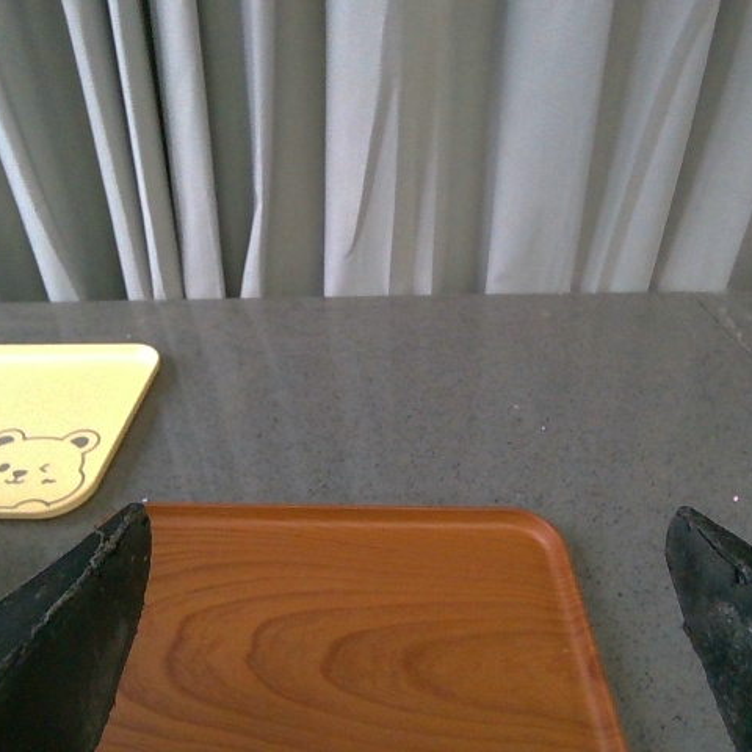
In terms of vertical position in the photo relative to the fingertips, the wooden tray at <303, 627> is further down.
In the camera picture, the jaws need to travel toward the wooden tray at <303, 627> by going down.
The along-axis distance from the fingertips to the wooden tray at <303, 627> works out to 0.164 m.
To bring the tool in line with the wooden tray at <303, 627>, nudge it left.
